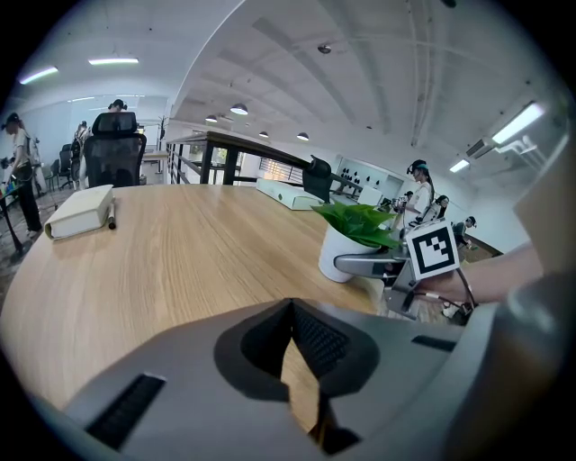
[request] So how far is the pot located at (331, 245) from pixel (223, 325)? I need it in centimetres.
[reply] 20.5cm
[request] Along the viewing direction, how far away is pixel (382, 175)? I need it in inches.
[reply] 195.6in
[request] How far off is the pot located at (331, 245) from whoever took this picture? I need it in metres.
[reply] 0.233m
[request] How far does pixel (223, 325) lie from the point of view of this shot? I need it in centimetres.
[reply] 6.6cm
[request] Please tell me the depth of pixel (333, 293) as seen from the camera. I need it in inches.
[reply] 8.8in
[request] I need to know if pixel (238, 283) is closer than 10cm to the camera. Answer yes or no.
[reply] no
